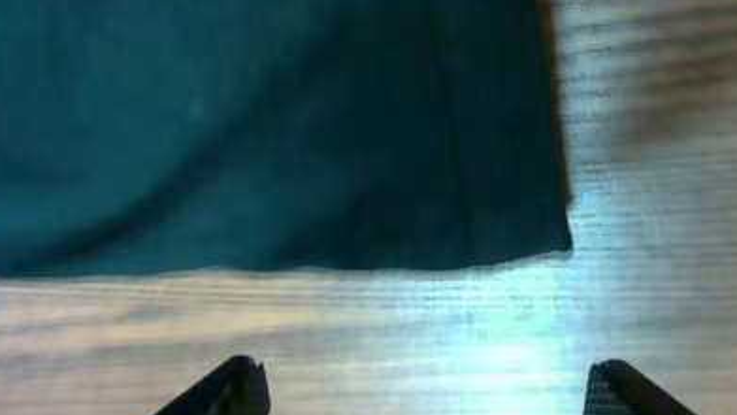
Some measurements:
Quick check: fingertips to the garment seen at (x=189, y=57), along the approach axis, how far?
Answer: 3.9 centimetres
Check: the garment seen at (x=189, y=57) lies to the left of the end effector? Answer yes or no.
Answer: yes
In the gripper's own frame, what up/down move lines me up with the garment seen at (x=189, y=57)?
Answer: 4.3 centimetres up
